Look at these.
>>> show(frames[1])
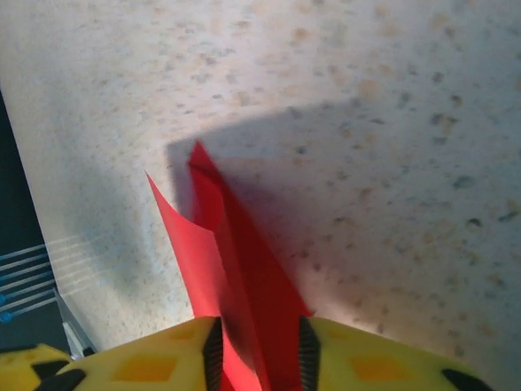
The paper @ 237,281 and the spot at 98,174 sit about 6.9 in from each other.
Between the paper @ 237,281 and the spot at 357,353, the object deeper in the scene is the paper @ 237,281.
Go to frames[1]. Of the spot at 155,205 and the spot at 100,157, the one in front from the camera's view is the spot at 155,205.
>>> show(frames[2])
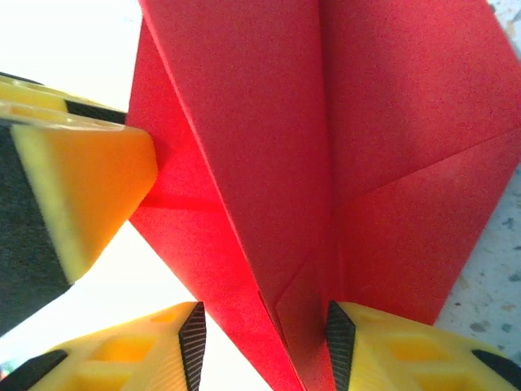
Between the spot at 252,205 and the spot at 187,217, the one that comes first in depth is the spot at 252,205.
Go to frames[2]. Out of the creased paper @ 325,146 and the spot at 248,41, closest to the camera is the spot at 248,41.
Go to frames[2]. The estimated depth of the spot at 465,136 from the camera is 2.9 in.
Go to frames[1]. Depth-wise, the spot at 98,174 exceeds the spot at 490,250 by 7.2 in.
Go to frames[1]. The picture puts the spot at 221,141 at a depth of 5.0 in.
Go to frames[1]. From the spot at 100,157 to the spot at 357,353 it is 8.6 in.
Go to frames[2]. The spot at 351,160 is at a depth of 3.6 in.
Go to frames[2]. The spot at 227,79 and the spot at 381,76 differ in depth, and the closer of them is the spot at 227,79.
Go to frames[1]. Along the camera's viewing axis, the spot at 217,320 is 3.4 in out.
